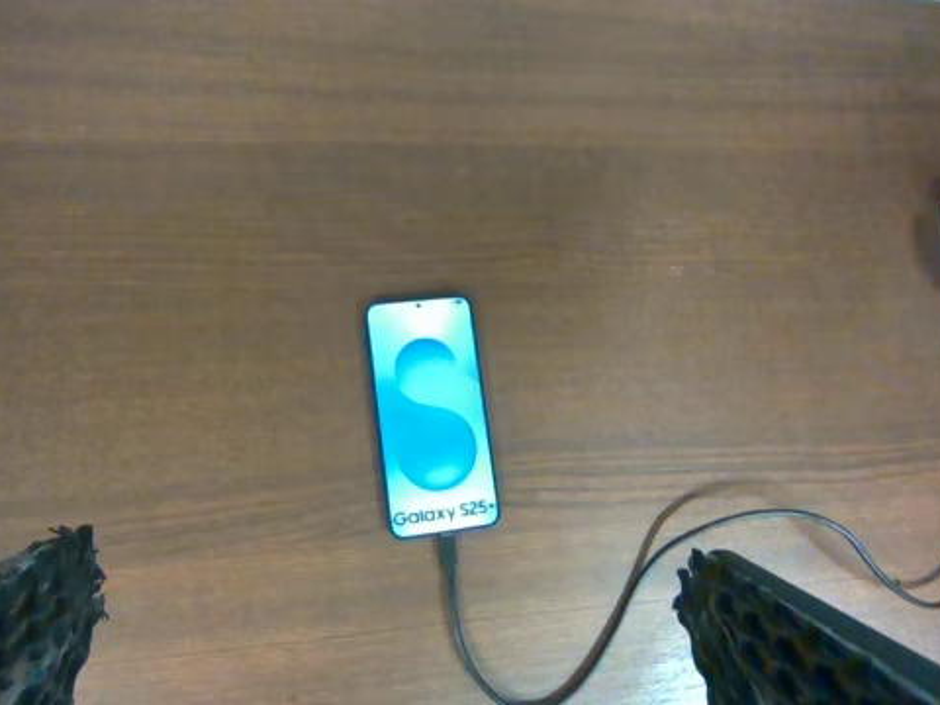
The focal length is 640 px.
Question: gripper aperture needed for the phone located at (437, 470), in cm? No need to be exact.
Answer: 7

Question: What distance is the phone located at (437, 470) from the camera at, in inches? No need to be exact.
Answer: 17

